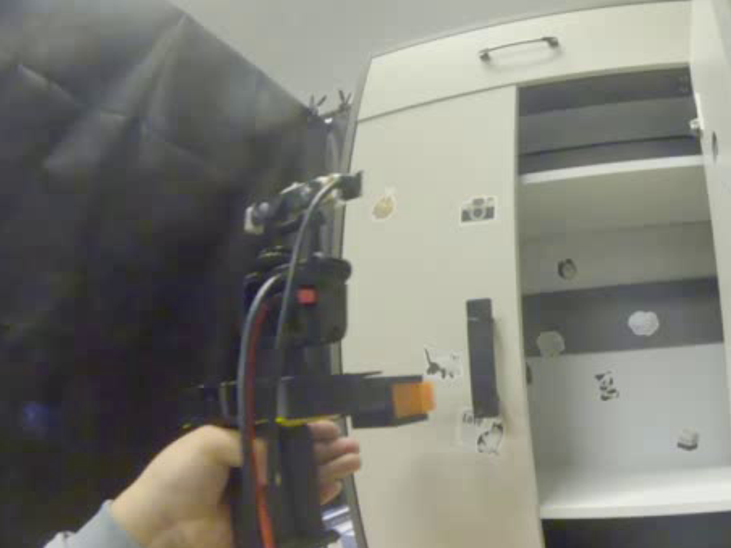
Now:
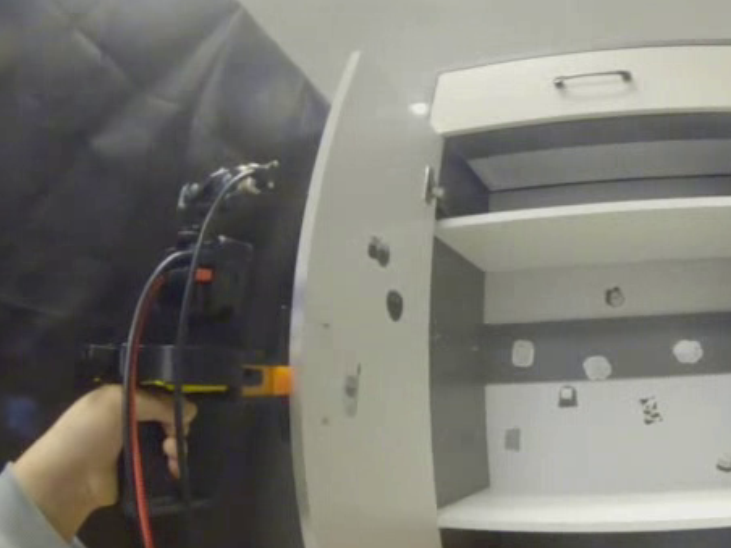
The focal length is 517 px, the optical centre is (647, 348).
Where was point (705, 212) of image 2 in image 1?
[635, 177]
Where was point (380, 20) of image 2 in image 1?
[353, 5]
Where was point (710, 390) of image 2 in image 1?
[668, 363]
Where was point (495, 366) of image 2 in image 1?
hidden
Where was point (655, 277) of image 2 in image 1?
[609, 247]
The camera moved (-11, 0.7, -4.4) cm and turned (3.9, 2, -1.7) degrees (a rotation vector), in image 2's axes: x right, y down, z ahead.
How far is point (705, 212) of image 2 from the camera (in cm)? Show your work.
In image 1: (635, 177)
Lens distortion: too large to triangulate
Estimated depth ~ 67.9 cm
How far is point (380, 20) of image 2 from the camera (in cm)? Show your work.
In image 1: (353, 5)
Lens distortion: too large to triangulate
Estimated depth ~ 155.0 cm
